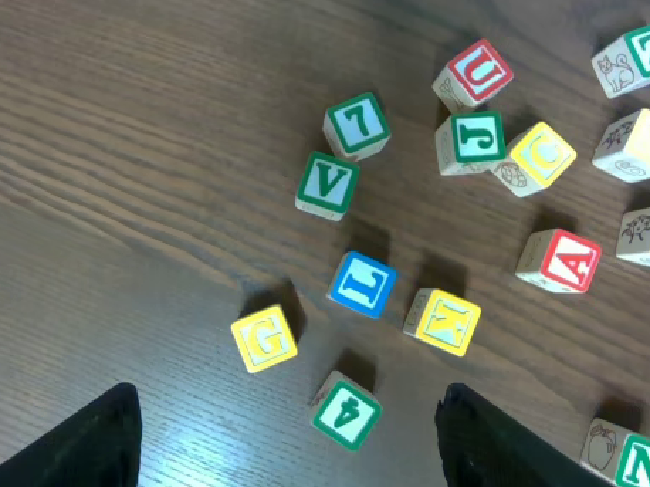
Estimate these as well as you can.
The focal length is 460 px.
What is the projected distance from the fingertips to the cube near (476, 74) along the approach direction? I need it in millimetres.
Approx. 219 millimetres

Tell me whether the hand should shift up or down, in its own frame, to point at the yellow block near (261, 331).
Down

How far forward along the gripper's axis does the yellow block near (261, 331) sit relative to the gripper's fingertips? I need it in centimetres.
Approx. 14.1 centimetres

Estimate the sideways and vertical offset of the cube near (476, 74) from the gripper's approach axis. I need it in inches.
Right: 4.5 inches; up: 1.8 inches

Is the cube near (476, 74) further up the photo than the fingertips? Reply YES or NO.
YES

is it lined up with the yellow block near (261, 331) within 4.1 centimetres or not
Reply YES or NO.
NO

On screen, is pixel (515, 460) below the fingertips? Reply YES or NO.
YES

